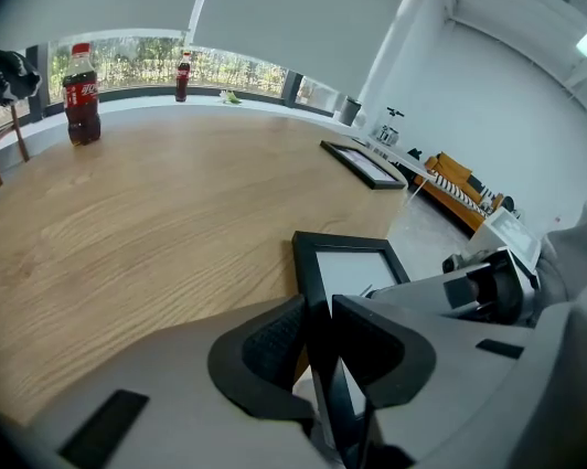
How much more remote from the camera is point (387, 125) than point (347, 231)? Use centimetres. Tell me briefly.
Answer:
Roughly 159.5 cm.
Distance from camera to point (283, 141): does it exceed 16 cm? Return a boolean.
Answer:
True
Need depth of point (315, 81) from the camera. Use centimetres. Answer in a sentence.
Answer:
That's 116.6 cm.
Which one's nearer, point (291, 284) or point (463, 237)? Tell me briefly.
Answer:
Point (291, 284), it seems.
